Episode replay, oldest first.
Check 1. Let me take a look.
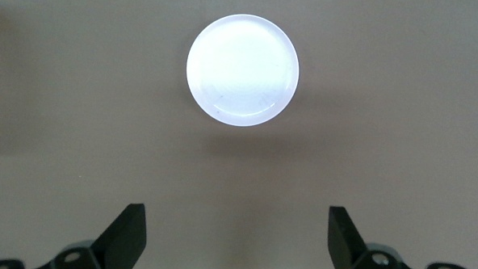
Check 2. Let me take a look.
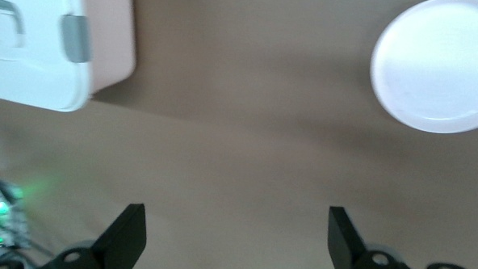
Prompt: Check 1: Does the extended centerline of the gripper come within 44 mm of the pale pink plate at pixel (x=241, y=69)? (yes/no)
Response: no

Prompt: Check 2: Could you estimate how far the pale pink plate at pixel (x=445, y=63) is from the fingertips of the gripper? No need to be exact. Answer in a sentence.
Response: The distance from the fingertips to the pale pink plate at pixel (x=445, y=63) is 378 mm.

